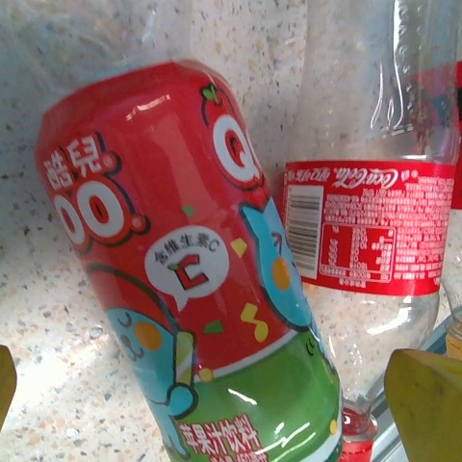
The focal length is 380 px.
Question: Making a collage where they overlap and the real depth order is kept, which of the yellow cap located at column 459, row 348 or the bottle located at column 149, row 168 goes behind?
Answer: the yellow cap

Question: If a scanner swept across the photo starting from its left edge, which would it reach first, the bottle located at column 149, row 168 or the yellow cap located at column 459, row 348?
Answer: the bottle

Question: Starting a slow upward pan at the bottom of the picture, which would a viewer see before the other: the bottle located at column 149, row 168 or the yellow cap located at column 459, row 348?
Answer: the yellow cap

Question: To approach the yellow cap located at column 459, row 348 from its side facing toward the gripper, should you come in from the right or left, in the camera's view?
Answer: left

